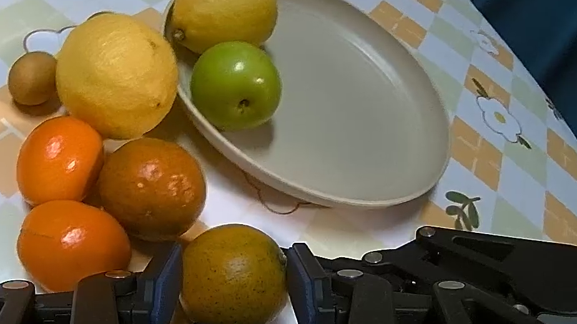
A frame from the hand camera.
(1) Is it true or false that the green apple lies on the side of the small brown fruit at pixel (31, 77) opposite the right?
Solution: False.
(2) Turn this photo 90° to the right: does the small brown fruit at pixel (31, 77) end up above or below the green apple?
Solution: Above.
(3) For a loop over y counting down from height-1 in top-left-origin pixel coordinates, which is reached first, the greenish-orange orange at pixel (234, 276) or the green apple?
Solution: The greenish-orange orange.
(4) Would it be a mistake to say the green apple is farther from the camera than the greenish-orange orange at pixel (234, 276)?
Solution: No.
